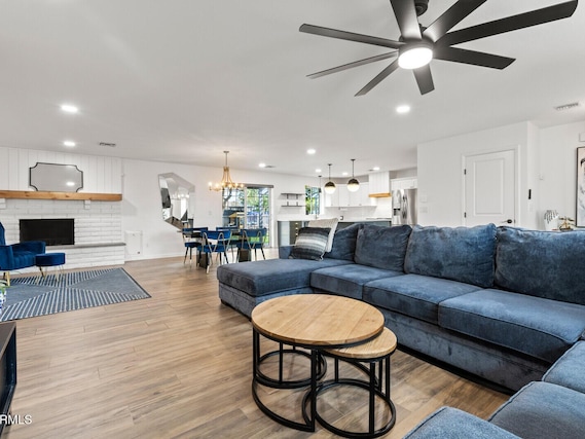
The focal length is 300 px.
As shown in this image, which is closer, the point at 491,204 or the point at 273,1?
the point at 273,1

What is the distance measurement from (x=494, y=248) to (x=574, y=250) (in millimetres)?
500

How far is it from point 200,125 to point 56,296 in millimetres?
3069

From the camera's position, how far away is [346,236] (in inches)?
147

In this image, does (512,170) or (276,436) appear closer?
(276,436)

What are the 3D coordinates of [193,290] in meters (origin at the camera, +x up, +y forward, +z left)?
(-1.02, 4.27, 1.42)

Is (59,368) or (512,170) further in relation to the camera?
(512,170)

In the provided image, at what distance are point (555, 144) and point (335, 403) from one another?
5.48m

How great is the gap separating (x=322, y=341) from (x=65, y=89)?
3.66 m

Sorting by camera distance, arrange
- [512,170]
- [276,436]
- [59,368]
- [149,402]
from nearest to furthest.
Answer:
[276,436]
[149,402]
[59,368]
[512,170]

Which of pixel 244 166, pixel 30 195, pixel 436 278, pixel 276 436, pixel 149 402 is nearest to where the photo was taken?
pixel 276 436

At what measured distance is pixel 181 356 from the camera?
7.51ft

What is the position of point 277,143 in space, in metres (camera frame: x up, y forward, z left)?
(1.44, 5.63, 0.29)

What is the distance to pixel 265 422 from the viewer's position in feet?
5.13

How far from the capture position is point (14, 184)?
19.3 ft

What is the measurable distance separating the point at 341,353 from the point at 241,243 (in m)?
4.98

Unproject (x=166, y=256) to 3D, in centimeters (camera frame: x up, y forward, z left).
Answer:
(-96, 766, 327)

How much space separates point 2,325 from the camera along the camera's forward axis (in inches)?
59.7

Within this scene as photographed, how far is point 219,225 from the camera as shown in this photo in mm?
8561

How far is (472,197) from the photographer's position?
16.6 feet

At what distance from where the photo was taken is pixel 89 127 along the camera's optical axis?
4.55 meters

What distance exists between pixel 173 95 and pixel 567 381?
378cm

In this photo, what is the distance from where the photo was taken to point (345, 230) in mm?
3787
